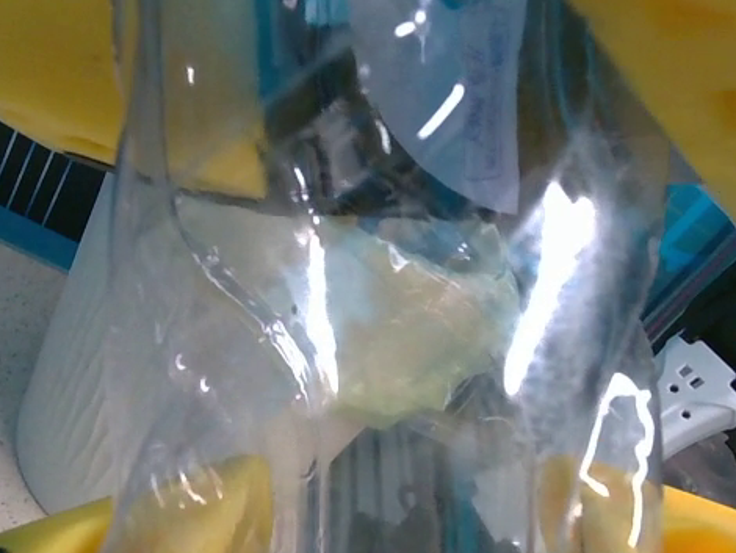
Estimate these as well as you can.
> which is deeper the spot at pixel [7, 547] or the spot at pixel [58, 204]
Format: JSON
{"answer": "spot at pixel [58, 204]"}
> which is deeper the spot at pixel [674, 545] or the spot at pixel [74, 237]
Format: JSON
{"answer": "spot at pixel [74, 237]"}
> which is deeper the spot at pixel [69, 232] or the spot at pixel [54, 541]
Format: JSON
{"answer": "spot at pixel [69, 232]"}
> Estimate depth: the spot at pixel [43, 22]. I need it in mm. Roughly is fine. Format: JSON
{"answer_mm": 91}
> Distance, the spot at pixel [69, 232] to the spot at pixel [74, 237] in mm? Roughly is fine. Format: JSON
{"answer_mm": 7}
